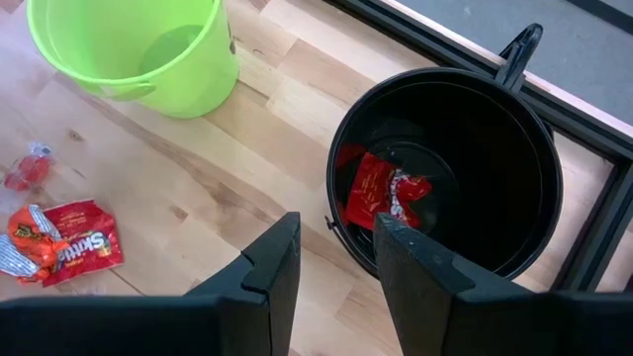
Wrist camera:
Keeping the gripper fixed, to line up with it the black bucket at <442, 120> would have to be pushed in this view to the left.
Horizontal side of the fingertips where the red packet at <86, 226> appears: left
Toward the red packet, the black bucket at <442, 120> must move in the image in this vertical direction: down.
